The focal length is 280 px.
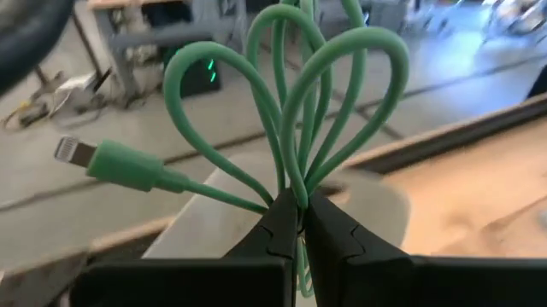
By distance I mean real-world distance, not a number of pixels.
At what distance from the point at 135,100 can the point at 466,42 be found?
382.9cm

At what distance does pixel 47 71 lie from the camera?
2.888m

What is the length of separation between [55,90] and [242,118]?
203.3 cm

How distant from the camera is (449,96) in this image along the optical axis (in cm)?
225.2

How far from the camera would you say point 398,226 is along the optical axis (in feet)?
0.597

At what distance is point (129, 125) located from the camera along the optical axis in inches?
91.24

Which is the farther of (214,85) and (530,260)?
(214,85)

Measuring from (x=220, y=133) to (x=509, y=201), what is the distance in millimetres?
1966

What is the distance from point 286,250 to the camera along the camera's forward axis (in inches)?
2.42

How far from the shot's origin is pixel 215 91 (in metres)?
2.740

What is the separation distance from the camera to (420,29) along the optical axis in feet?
12.568

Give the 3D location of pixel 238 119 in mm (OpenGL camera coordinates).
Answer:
(-304, 298, -2255)

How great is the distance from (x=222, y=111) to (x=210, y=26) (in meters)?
0.936

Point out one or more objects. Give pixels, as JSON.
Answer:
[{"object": "connector", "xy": [76, 153]}, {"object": "green coiled cable", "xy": [294, 101]}]

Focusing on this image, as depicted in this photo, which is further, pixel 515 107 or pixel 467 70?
pixel 467 70

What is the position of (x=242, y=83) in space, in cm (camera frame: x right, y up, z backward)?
(-34.0, 75.5, -285.1)

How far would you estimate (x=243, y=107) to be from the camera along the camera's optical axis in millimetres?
2415

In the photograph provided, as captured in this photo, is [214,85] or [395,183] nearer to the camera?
[395,183]
